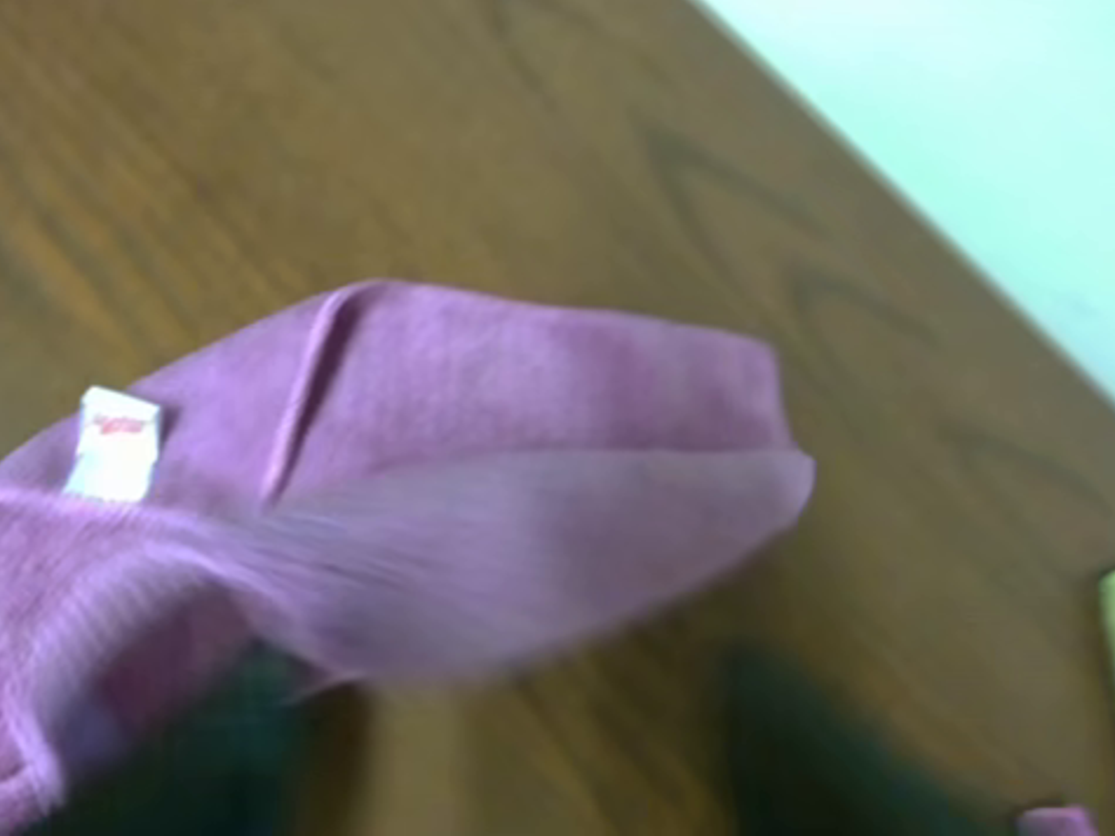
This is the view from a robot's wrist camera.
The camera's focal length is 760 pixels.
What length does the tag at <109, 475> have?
0.032 meters
